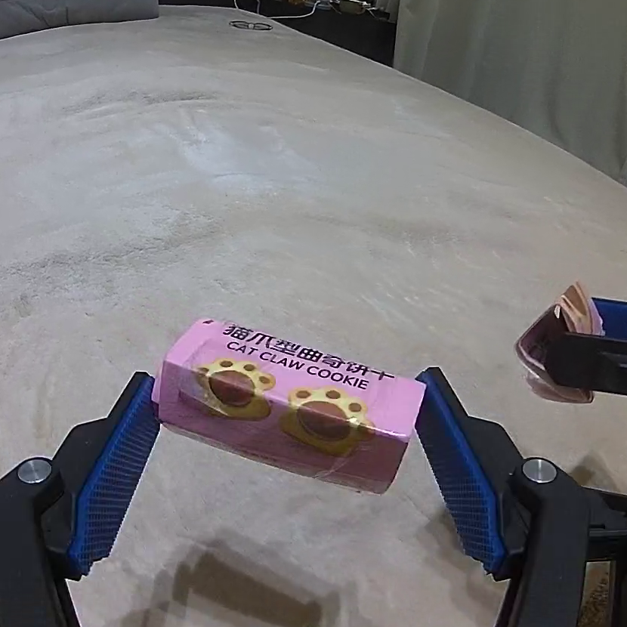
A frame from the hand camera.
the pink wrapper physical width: 1.2 in.
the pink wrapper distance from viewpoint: 3.9 in.
